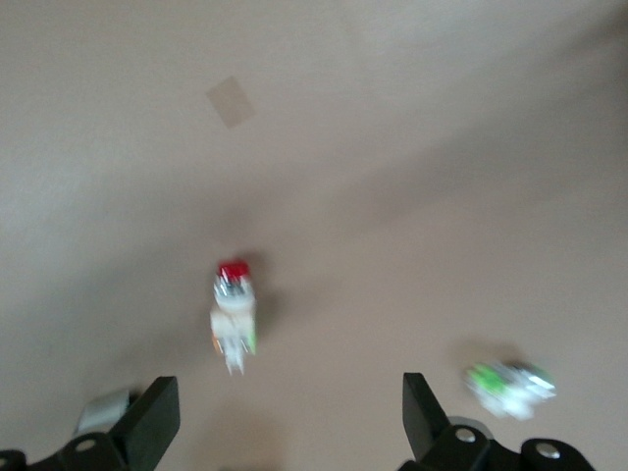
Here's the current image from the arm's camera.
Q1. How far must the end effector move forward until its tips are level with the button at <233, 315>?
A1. 12 centimeters.

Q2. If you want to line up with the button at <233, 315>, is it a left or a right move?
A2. Left.

